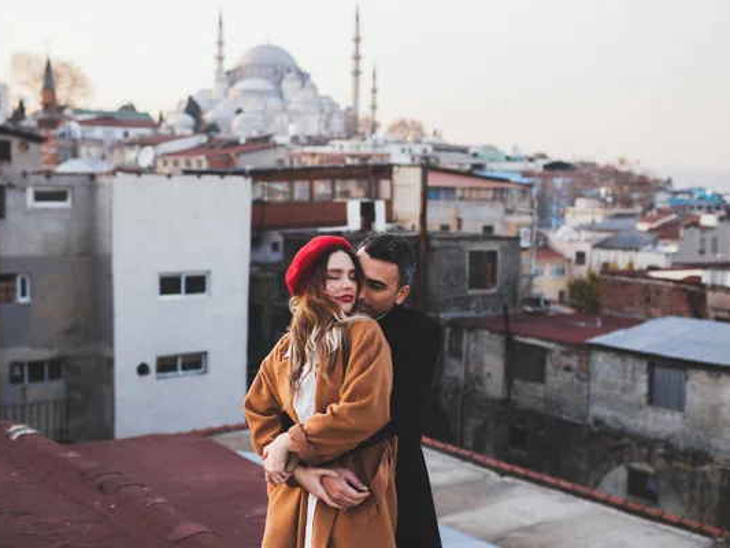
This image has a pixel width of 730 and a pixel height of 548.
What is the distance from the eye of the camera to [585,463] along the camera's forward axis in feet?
58.7

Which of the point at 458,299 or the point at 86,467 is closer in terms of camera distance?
the point at 86,467

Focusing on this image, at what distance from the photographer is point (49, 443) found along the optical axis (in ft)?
22.9

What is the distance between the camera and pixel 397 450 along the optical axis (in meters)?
3.57

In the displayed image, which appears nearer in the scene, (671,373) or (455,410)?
(671,373)

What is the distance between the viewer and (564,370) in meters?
18.3

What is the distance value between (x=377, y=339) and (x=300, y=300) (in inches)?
14.4

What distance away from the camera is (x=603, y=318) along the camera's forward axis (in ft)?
73.0

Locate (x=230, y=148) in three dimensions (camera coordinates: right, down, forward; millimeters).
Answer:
(-7869, -7347, 52370)

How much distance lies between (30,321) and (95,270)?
157 centimetres

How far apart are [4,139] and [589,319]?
14065 millimetres

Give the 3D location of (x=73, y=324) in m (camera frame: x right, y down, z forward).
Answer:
(-5.84, 1.00, 17.84)

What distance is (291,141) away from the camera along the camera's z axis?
7134 centimetres

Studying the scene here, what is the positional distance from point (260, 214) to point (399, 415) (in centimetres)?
2057

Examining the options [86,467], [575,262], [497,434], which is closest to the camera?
[86,467]

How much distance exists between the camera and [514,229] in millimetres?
40625

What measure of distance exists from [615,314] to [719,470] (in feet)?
26.5

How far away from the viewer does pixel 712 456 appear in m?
15.7

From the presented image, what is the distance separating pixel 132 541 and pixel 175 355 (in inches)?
526

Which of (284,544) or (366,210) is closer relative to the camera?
(284,544)

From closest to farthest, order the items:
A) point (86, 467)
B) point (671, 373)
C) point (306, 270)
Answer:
point (306, 270), point (86, 467), point (671, 373)

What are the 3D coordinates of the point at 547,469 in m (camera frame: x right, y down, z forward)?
(3.76, 4.03, 18.55)

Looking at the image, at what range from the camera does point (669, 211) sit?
53388mm
